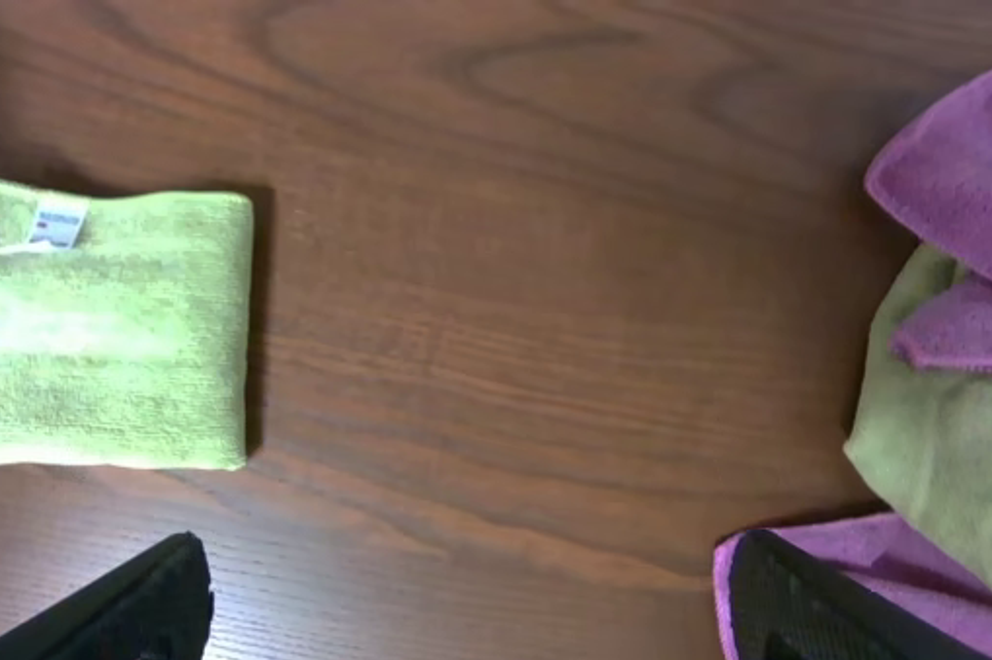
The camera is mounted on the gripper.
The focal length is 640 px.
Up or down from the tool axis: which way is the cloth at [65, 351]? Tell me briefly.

Move the gripper down.

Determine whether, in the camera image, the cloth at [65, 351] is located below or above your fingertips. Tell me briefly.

In the camera image, the cloth at [65, 351] is above the fingertips.

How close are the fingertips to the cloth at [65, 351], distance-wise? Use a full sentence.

The separation between the fingertips and the cloth at [65, 351] measures 26.6 centimetres.

